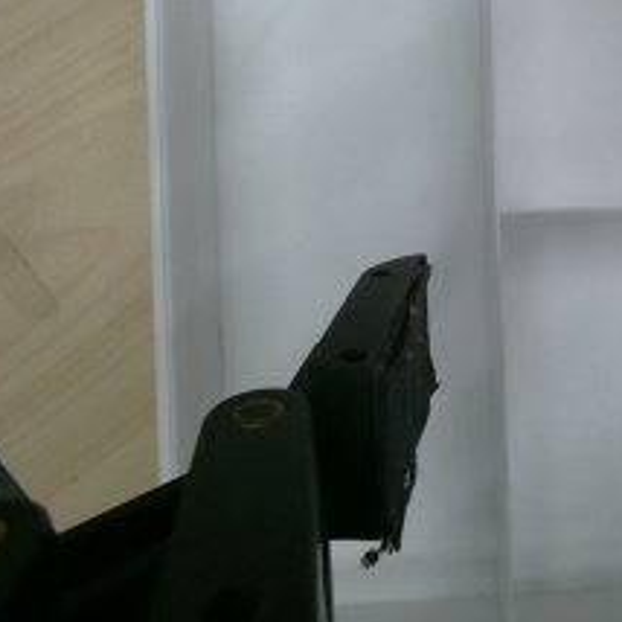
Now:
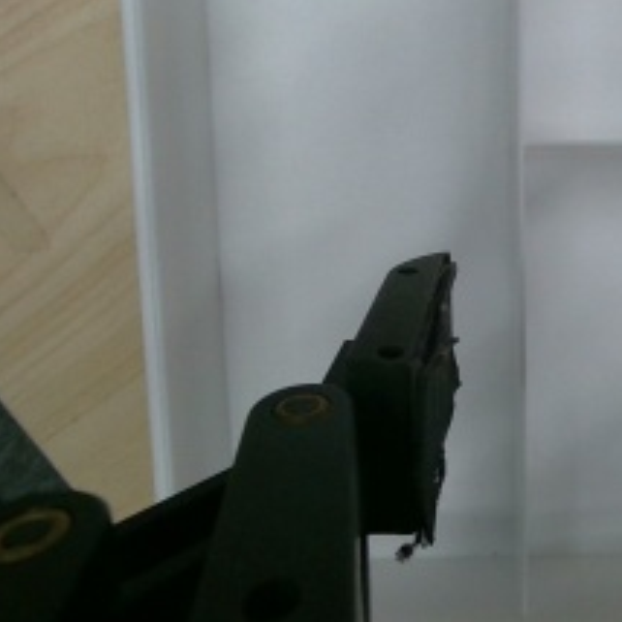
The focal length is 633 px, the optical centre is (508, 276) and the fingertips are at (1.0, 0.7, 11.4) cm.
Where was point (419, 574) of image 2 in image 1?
[404, 611]
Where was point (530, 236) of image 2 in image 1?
[507, 287]
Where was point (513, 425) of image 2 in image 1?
[495, 466]
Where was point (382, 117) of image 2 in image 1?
[370, 180]
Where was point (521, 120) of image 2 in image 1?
[496, 183]
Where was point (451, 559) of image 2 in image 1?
[438, 599]
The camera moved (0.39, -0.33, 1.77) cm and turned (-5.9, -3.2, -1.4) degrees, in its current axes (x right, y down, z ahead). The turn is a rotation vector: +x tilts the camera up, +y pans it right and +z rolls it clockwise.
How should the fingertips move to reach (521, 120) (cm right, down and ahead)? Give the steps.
In image 1: (496, 183)
Lens distortion: small
Without the rotation = (496, 183) rotated by (5.9, 3.2, 1.4) degrees = (535, 115)
Parallax in x = 535 - 521 = 14 px
Pixels from centre = 535 - 508 = 27 px
Depth = (focal length · move right - pixels from centre · move ahead) / parallax = (633 · 0.39 - 27 · 1.77) / 14 = (246.87 - 47.79) / 14 = 199.08 / 14 = 14.2 cm
Right of the camera = (x - centre x) · depth / focal length = (521 - 508) · 14.2 / 633 = 0.3 cm
Down from the camera = (y - centre y) · depth / focal length = (120 - 276) · 14.2 / 633 = -3.5 cm
From the fingertips = (right, down, depth) - fingertips = (0.3, -3.5, 14.2) - (1.0, 0.7, 11.4) = (-0.7, -4.2, 2.8) cm
Between the fingers? no
